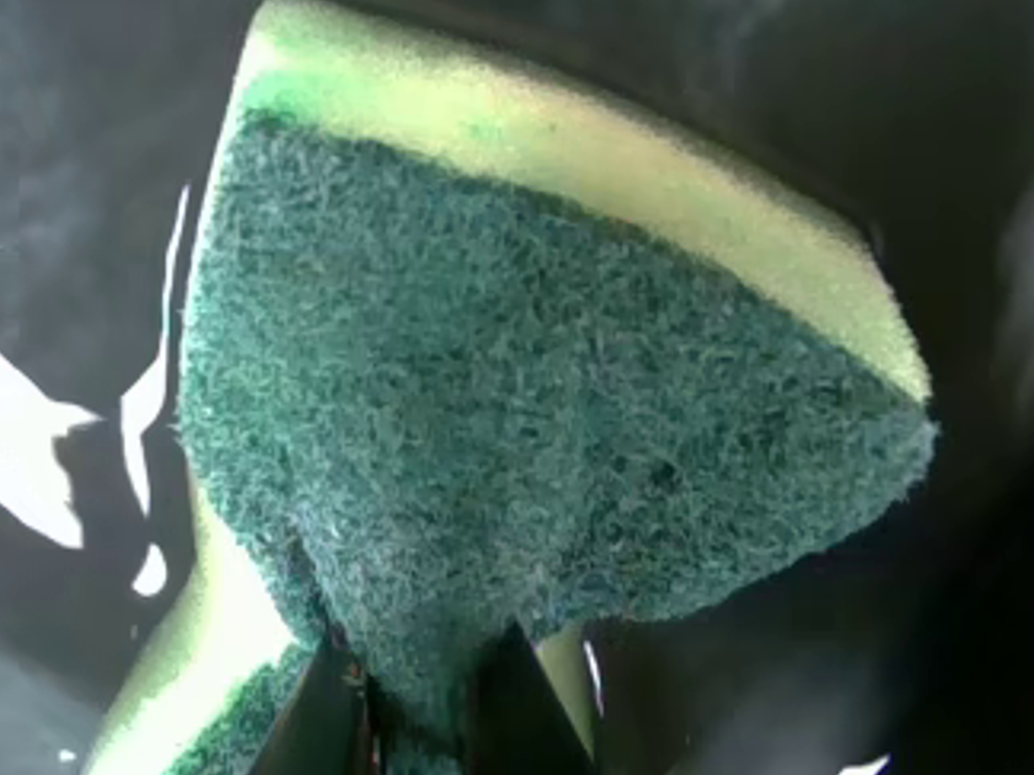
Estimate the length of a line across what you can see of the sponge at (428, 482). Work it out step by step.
Actual span ~ 5.2 cm
Opposite edges: (184, 433), (797, 558)
Span in the image = sqrt((797 - 184)**2 + (558 - 433)**2) = 626 px
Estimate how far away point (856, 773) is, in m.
0.118
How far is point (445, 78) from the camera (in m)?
0.083
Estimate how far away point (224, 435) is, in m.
0.081
